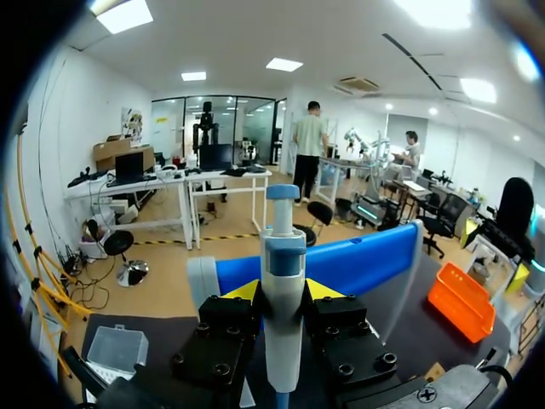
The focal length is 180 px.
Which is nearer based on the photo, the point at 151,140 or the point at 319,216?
the point at 319,216

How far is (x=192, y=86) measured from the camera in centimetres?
383.5

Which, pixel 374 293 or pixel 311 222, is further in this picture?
pixel 311 222

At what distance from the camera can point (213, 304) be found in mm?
78

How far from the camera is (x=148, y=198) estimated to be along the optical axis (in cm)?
273.4

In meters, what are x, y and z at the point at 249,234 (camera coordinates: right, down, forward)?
(-0.357, 0.254, 2.061)

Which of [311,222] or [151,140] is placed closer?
[311,222]

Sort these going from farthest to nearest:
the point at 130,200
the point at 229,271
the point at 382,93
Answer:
the point at 382,93, the point at 130,200, the point at 229,271

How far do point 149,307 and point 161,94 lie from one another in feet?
18.426

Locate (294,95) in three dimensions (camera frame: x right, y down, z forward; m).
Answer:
(0.341, -3.029, 3.938)

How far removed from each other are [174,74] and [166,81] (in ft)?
1.912

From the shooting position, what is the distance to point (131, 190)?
3.839 ft

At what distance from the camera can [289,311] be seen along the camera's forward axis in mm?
92

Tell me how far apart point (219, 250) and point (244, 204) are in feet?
3.874

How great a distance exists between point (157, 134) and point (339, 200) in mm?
5314

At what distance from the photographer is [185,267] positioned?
142.8 centimetres

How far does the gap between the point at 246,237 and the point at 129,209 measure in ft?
6.043

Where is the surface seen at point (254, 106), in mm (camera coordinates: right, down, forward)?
(-844, -3368, 4961)

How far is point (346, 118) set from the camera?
15.158ft

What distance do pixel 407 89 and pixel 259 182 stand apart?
12.918 ft

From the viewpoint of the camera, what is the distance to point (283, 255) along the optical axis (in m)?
0.087

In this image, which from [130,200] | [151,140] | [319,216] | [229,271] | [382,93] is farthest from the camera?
[151,140]

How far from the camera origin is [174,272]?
1.352m
